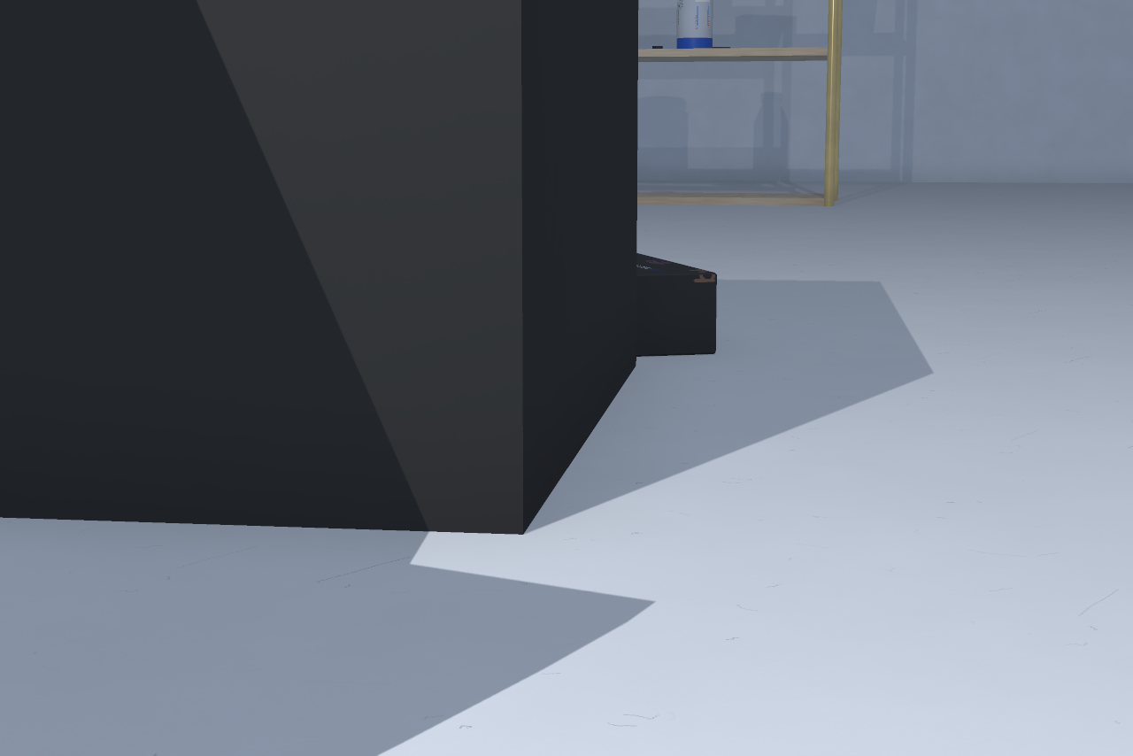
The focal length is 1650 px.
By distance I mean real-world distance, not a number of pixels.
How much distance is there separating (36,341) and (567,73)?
6.44 inches

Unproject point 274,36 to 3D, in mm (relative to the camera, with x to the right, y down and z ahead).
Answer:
(-70, -82, 397)

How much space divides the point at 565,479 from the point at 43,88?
0.175 meters

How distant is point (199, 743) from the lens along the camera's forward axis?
268 mm

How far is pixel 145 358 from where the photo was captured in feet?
1.355

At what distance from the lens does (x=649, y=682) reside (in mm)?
297

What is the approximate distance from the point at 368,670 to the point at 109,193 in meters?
0.163

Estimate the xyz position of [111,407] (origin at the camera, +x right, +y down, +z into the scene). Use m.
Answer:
(-0.114, 0.007, 0.416)

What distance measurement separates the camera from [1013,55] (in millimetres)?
3189

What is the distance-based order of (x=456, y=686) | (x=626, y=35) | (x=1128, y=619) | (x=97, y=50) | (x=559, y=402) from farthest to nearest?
(x=626, y=35) > (x=559, y=402) > (x=97, y=50) > (x=1128, y=619) > (x=456, y=686)

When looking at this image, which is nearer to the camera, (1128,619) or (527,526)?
(1128,619)

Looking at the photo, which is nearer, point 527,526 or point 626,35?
point 527,526

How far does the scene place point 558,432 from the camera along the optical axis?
1.525ft

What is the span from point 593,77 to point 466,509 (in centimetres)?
18.1

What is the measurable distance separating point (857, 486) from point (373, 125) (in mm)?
170

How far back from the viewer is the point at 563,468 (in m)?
0.477

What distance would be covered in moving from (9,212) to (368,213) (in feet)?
0.301

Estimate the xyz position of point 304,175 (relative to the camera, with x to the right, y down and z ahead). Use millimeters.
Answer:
(-63, -49, 401)

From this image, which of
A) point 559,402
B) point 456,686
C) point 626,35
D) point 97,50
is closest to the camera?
point 456,686

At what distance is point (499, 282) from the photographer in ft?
1.306

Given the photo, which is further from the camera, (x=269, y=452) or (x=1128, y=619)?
(x=269, y=452)

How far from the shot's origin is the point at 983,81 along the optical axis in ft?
10.521

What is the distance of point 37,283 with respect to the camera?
41.4 cm
